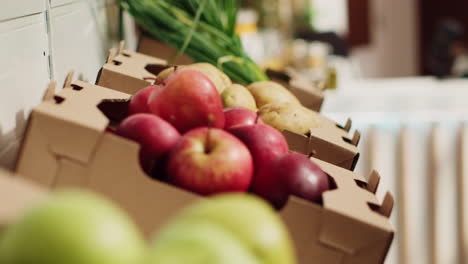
| distant one of the cardboard crate at <315, 142>, the red apple at <210, 162> | the cardboard crate |
| the red apple at <210, 162> est. width | 72 millimetres |
